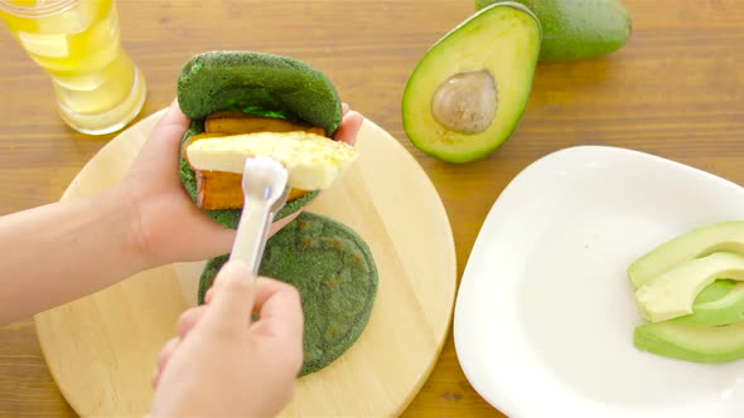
Q: Find the depth of the bottom half of green arepa at (x=319, y=282). Use cm. Reply in plain English.
A: The z-distance from the camera to the bottom half of green arepa at (x=319, y=282) is 63.1 centimeters.
Q: The avocado pit is less than 83 centimeters from camera, true? True or false?
A: true
Q: does the spot at pixel (x=503, y=90) sit further than 150 centimeters away from the lens
True or false?
A: false
Q: What's the depth of the spot at pixel (x=148, y=220) in this frame? Use cm. Reply in plain English.
A: The camera sees the spot at pixel (x=148, y=220) at a depth of 60.7 centimeters.
Q: Which is at a greater distance from the camera, the spot at pixel (x=399, y=259) or the spot at pixel (x=416, y=11)? Reply in plain English.
A: Between the spot at pixel (x=416, y=11) and the spot at pixel (x=399, y=259), the one that lies farther from the camera is the spot at pixel (x=416, y=11).
